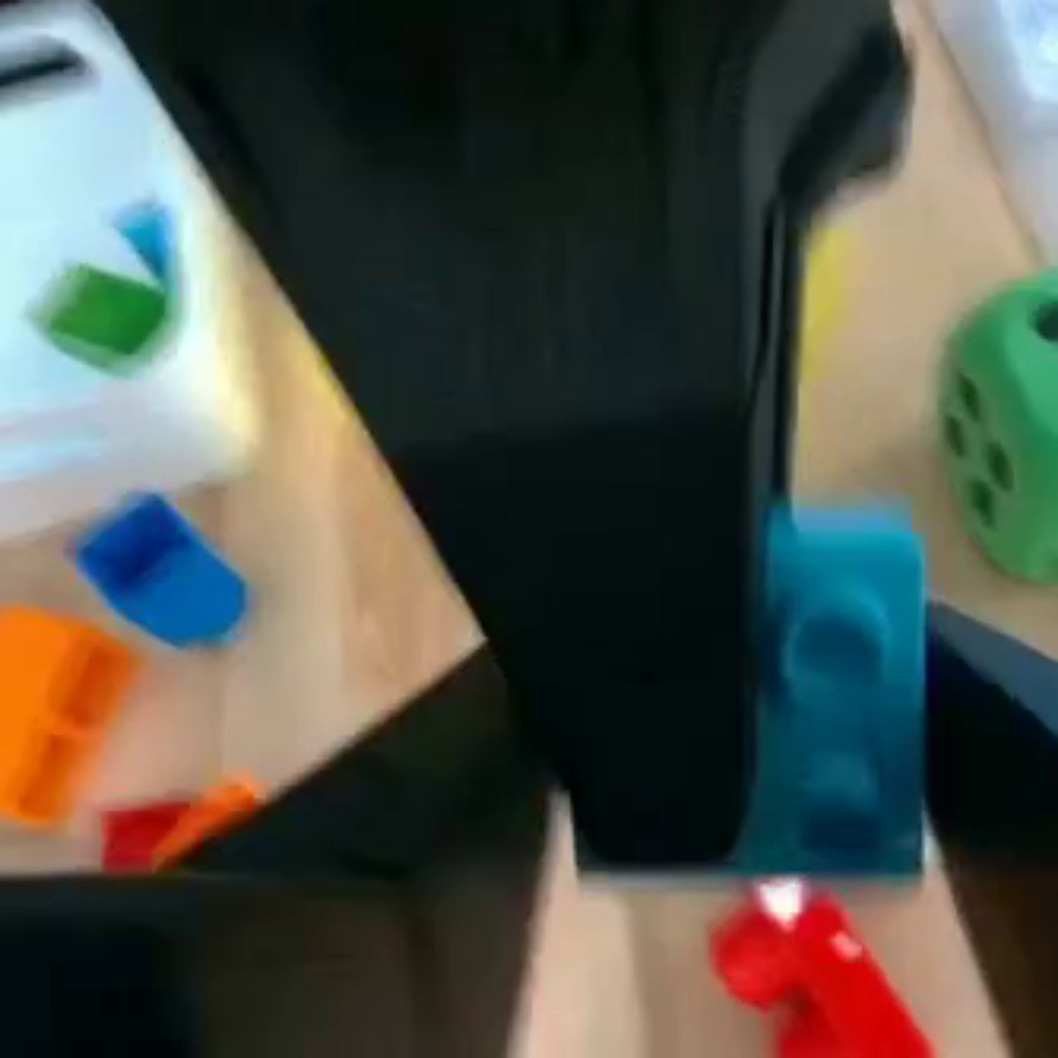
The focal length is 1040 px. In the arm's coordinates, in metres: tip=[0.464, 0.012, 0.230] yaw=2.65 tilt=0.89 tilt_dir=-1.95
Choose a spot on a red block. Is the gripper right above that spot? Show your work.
Red block: pixel (796, 964)
Where the gripper would land: (754, 663)
Gap right in the picture ≈ -0.001 m
Gap up in the picture ≈ -0.011 m
Picture right, in the arm's axes = (cos(yaw), sin(yaw)) = (cos(2.65), sin(2.65)) = (-0.882, 0.472)
Picture up, in the arm's axes = (-sin(yaw), cos(yaw)) = (-0.472, -0.882)
Move = gap right × picture right + gap up × picture up = -0.001 × (-0.882, 0.472) + (-0.011) × (-0.472, -0.882) = (0.006, 0.009) m
New position = tip + move = (0.464, 0.012) + (0.006, 0.009) = (0.470, 0.021) m
Distance to move = √(0.006² + 0.009²) = 0.011 m
Lined up (within 0.02 m)? 0.011 < 0.02, so yes
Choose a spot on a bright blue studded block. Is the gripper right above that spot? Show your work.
Bright blue studded block: pixel (169, 584)
Where the gripper would land: (754, 663)
Gap right in the picture ≈ -0.187 m
Gap up in the picture ≈ 0.096 m
Picture right, in the arm's axes = (cos(yaw), sin(yaw)) = (cos(2.65), sin(2.65)) = (-0.882, 0.472)
Picture up, in the arm's axes = (-sin(yaw), cos(yaw)) = (-0.472, -0.882)
Move = gap right × picture right + gap up × picture up = -0.187 × (-0.882, 0.472) + 0.096 × (-0.472, -0.882) = (0.120, -0.173) m
New position = tip + move = (0.464, 0.012) + (0.120, -0.173) = (0.584, -0.161) m
Distance to move = √(0.120² + (-0.173)²) = 0.211 m
Lined up (within 0.02 m)? 0.211 ≥ 0.02, so no
